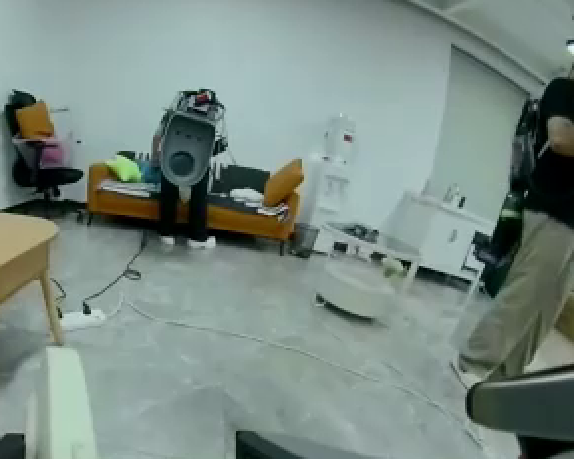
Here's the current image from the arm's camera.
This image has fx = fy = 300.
Work out how far the spot at [90, 328] is from the spot at [181, 263]. (in m)

0.96 metres

What is the distance between the camera and the spot at [253, 189]? (in m)

2.98 metres

Which is further into the scene, the spot at [296, 314] or the spot at [90, 328]?

The spot at [296, 314]

Check which of the spot at [336, 42] and the spot at [288, 169] is farther from the camera.

The spot at [336, 42]

Which is nearer in depth, the spot at [153, 241] or the spot at [181, 263]?

The spot at [181, 263]

